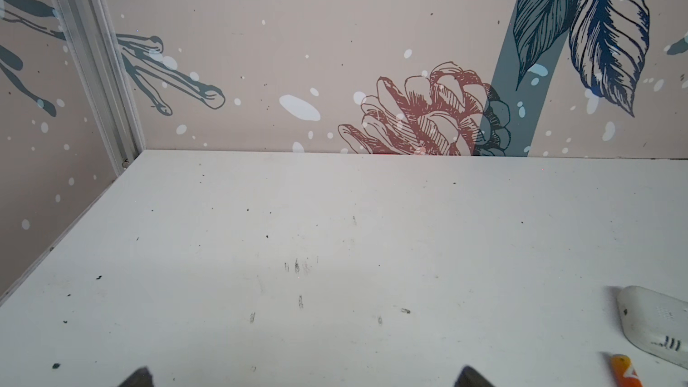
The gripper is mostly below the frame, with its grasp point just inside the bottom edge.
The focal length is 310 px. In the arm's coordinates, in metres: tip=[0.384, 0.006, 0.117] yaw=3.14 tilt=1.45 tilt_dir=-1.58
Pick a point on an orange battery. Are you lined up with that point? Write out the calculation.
Orange battery: pixel (629, 383)
Where the gripper would land if lowered vertically: below the image
Offset right in the image ~ 0.212 m
Offset up in the image ~ 0.050 m
Image right, in the arm's axes = (cos(yaw), sin(yaw)) = (cos(3.14), sin(3.14)) = (-1.000, 0.002)
Image up, in the arm's axes = (-sin(yaw), cos(yaw)) = (-0.002, -1.000)
Move = offset right * image right + offset up * image up = 0.212 * (-1.000, 0.002) + 0.050 * (-0.002, -1.000) = (-0.212, -0.050) m
Goal = tip + move = (0.384, 0.006) + (-0.212, -0.050) = (0.172, -0.044) m
Length of the move = sqrt((-0.212)**2 + (-0.050)**2) = 0.218 m
Lined up (within 0.02 m)? 0.218 >= 0.02, so no
